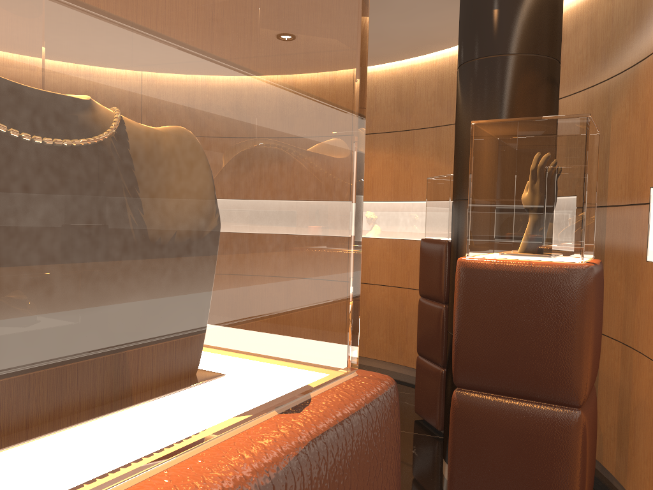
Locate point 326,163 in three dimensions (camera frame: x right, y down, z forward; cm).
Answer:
(0, -6, 38)

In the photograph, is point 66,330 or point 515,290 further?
point 515,290

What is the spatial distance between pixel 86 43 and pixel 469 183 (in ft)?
6.47

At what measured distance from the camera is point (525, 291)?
1954 mm

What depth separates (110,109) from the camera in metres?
0.23

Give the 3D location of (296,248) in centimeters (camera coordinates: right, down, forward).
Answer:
(-2, 0, 35)

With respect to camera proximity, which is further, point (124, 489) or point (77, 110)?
point (124, 489)

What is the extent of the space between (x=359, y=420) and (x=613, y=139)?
3.79 metres

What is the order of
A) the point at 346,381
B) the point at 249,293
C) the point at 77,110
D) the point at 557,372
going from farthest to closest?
the point at 557,372
the point at 346,381
the point at 249,293
the point at 77,110

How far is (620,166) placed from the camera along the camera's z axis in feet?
11.5

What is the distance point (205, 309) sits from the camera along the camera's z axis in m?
0.28

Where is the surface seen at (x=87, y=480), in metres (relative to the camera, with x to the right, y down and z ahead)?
(-0.10, 0.09, 0.23)

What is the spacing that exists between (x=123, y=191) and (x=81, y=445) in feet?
0.34

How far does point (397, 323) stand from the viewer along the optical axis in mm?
6075

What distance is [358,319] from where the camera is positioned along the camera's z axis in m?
0.43

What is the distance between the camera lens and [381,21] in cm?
476

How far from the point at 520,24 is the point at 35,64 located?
3474 millimetres

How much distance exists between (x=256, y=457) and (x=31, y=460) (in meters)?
0.11

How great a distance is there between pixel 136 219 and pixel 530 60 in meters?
3.41

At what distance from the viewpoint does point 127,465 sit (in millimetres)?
245

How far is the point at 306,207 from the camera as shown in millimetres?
363

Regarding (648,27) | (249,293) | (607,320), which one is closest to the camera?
(249,293)

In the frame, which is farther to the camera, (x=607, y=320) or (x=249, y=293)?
(x=607, y=320)
